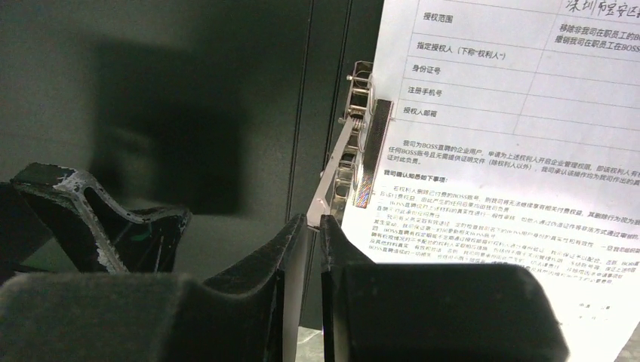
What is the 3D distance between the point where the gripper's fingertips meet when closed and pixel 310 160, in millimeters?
63

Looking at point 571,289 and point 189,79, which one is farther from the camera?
point 571,289

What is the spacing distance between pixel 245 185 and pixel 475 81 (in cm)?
15.1

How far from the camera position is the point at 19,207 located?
0.594 ft

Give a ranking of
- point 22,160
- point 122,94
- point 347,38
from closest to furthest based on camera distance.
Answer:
point 347,38, point 122,94, point 22,160

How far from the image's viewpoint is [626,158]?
0.611 ft

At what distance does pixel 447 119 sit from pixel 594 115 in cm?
7.9

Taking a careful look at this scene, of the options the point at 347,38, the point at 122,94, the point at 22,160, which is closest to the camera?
the point at 347,38

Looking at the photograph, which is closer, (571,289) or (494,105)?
(494,105)

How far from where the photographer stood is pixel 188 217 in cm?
22.3

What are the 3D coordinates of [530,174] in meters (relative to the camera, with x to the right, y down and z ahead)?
(0.122, -0.003, 0.194)

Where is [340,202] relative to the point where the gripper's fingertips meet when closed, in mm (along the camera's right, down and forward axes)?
(15, -4, 62)

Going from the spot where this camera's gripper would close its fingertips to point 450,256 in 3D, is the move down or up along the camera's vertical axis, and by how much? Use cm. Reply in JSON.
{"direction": "down", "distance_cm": 3.4}

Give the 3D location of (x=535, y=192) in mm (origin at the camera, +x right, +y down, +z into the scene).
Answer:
(128, 8, 199)

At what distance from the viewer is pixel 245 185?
0.706ft

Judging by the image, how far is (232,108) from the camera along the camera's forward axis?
7.66 inches

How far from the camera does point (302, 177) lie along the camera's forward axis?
21.0 cm

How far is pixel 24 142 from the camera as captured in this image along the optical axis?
0.216m

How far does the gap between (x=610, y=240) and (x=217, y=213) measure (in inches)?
10.16

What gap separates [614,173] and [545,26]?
9.8 cm

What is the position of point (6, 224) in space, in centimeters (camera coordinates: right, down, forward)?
(-17.5, 2.5, 17.8)

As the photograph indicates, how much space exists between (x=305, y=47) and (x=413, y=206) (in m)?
0.115

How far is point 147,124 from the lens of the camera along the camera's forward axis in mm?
203

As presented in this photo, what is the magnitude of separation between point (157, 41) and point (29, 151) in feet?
0.412

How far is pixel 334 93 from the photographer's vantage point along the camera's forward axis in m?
0.186

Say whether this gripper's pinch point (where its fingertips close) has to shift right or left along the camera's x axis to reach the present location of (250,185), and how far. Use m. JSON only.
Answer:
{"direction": "left", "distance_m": 0.044}

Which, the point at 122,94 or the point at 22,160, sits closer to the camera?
the point at 122,94
